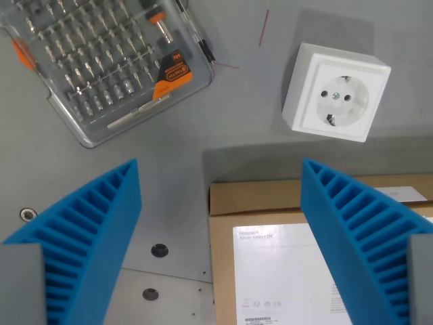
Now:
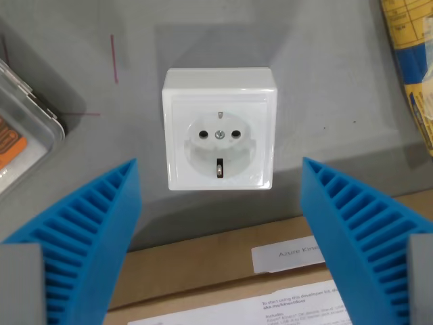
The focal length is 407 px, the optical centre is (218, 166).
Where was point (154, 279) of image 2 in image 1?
[254, 200]
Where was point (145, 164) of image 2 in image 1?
[259, 113]
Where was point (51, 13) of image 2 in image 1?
out of view
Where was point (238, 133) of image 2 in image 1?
[349, 97]
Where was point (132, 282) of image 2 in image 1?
[236, 200]
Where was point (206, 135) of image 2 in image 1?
[325, 94]
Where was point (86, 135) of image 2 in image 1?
[223, 82]
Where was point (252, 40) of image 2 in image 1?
[366, 33]
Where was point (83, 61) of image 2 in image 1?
[241, 25]
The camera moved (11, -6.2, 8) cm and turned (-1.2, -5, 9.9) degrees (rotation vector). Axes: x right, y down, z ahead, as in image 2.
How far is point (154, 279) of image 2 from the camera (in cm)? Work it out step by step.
Match in image 1: (254, 200)
Lens distortion: small
With the camera's turn undone = (254, 200) rotated by (1.2, 5, -9.9) degrees = (295, 182)
Disparity in x = 295 - 154 = 141 px
Pixels from centre = 295 - 218 = 77 px
Depth = (focal length * move right - pixels from centre * move ahead) / disparity = (407 * 11 - 77 * 8) / 141 = (4477 - 616) / 141 = 3861 / 141 = 27.4 cm
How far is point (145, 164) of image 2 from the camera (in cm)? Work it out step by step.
Match in image 1: (259, 113)
Lens distortion: small
With the camera's turn undone = (259, 113) rotated by (1.2, 5, -9.9) degrees = (285, 94)
Disparity in x = 285 - 145 = 140 px
Pixels from centre = 285 - 218 = 67 px
Depth = (focal length * move right - pixels from centre * move ahead) / disparity = (407 * 11 - 67 * 8) / 140 = (4477 - 536) / 140 = 3941 / 140 = 28.1 cm
